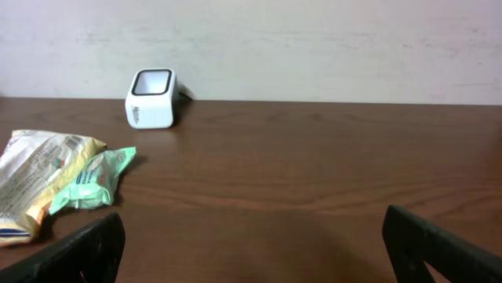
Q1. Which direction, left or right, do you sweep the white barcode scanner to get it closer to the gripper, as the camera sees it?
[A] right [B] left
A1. A

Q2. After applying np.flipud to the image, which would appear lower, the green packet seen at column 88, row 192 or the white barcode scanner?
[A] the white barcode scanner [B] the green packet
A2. A

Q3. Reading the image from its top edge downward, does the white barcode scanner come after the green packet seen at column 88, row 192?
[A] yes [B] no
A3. B

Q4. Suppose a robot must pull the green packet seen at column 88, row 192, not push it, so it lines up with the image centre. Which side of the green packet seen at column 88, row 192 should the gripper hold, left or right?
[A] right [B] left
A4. A

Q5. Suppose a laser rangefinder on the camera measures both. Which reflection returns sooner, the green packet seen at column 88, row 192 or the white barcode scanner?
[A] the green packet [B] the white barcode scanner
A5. A

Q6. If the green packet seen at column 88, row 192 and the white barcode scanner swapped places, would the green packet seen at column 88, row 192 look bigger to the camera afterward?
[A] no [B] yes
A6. A

